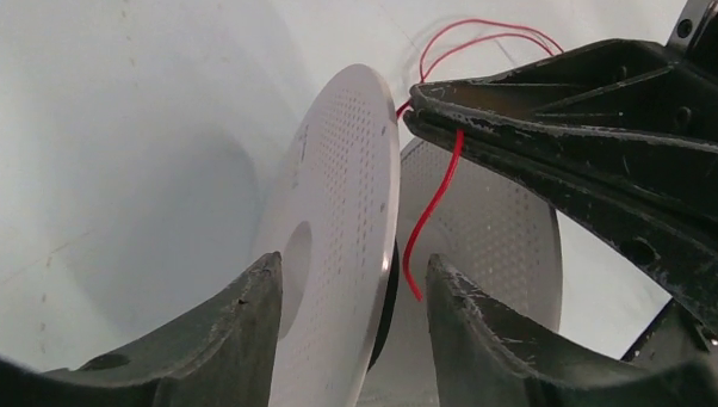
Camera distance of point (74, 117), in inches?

11.7 in

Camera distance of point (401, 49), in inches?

15.6 in

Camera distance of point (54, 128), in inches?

11.5 in

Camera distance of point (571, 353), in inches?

3.0 in

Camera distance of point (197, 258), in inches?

12.3 in

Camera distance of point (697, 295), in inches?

5.4 in

